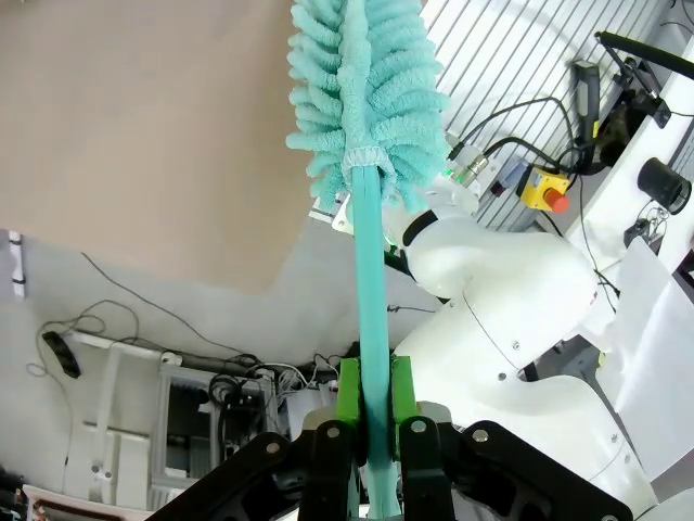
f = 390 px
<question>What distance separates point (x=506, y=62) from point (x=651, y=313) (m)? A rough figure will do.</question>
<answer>0.51 meters</answer>
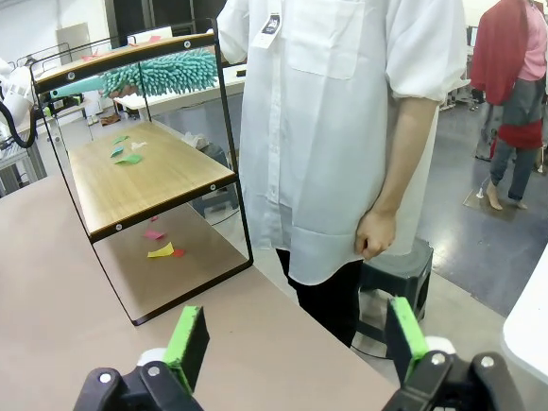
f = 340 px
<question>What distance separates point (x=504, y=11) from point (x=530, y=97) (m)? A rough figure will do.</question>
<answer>0.53 meters</answer>
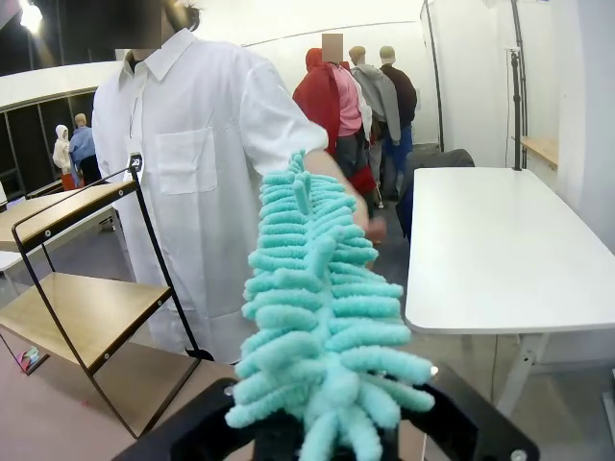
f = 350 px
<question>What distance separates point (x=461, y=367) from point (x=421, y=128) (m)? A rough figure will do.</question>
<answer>4.63 meters</answer>
